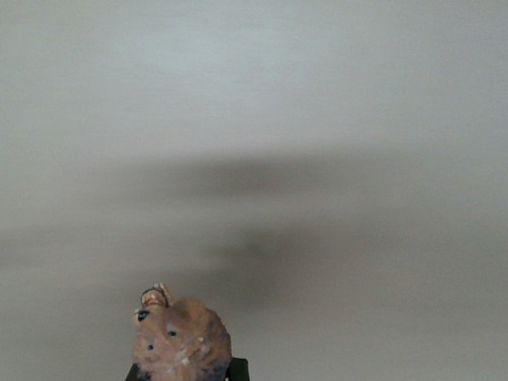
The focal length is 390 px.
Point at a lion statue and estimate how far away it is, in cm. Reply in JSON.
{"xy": [180, 353], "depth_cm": 12.7}
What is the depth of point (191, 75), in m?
0.28
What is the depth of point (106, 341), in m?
0.35
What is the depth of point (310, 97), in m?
0.28
